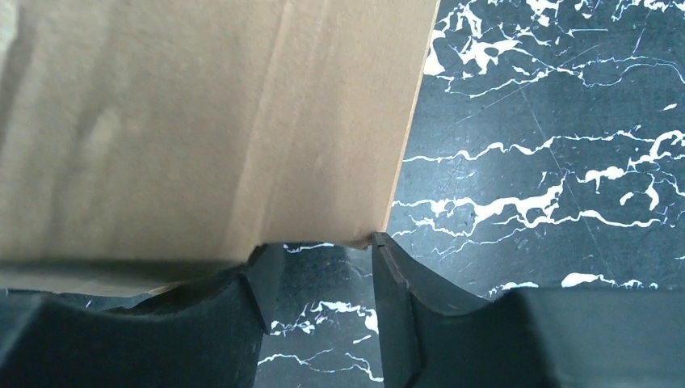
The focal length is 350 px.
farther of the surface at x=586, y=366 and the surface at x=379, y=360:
surface at x=379, y=360
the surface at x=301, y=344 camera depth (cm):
20.9
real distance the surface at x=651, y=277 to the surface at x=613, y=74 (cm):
14.1
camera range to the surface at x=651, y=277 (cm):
23.9
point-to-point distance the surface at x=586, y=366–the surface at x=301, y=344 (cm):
19.9
